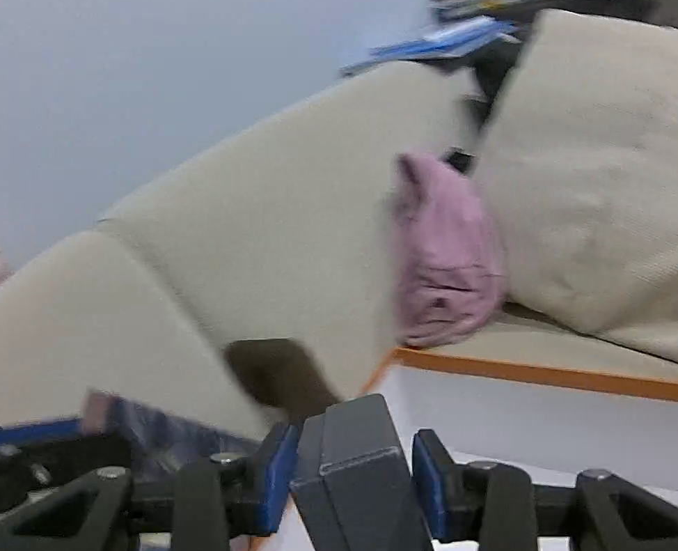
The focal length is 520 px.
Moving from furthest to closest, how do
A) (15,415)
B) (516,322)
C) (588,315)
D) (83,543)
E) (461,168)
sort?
(461,168), (516,322), (588,315), (15,415), (83,543)

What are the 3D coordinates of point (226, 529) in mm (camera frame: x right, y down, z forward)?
(-17, 38, 70)

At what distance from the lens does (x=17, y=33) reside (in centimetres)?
52.0

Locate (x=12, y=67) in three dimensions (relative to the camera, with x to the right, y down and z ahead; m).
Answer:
(-0.413, -0.270, 0.525)

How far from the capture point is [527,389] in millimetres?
322

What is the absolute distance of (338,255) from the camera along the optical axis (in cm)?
57.5

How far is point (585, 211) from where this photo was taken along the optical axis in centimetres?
47.8

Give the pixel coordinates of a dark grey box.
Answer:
[357,486]

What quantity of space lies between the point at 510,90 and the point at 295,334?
1.322 ft

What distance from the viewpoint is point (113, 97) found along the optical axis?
631mm

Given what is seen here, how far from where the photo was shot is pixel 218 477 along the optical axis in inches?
3.55

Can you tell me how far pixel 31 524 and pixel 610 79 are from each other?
2.038 feet

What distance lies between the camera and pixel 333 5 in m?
0.868

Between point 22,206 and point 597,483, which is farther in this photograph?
point 22,206

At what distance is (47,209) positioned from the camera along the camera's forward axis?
0.586 metres

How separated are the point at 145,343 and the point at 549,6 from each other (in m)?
0.997

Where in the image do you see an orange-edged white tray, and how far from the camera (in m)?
(594,382), 0.290 m

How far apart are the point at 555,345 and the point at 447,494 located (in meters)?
0.442
